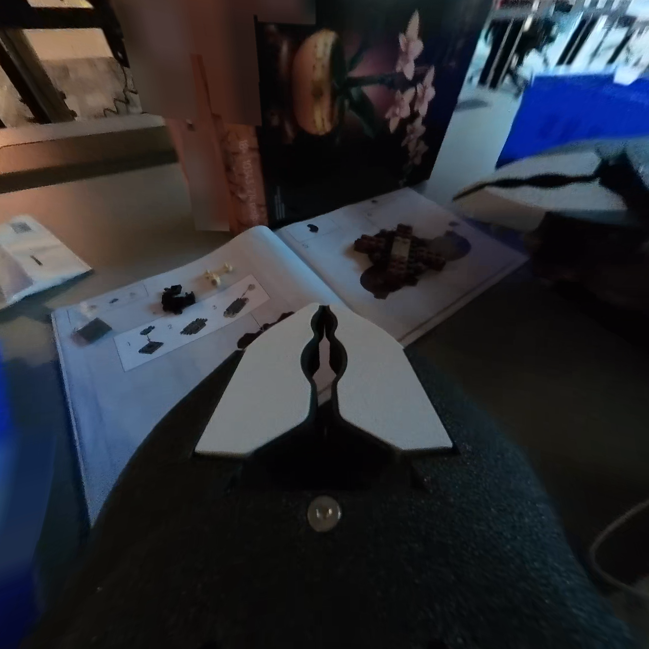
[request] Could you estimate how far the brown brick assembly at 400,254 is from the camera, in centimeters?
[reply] Roughly 25.4 cm from the viewpoint.
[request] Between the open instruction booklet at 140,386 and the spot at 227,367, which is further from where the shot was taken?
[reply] The open instruction booklet at 140,386, by depth.
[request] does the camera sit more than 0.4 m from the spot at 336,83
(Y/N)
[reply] N.
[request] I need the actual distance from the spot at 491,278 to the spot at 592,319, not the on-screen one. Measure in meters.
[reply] Just about 0.086 m.
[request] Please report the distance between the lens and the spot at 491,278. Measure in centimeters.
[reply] Depth: 25.8 cm.
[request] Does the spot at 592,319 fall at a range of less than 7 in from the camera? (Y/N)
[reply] N.
